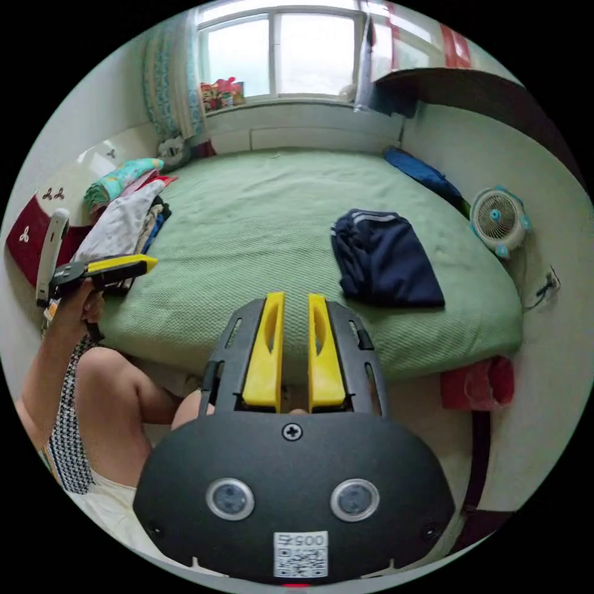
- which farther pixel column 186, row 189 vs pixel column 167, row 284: Pixel column 186, row 189
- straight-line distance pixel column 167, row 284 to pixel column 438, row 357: 23.4 inches
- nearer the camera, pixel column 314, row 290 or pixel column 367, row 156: Pixel column 314, row 290
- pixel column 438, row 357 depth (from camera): 10.2 inches
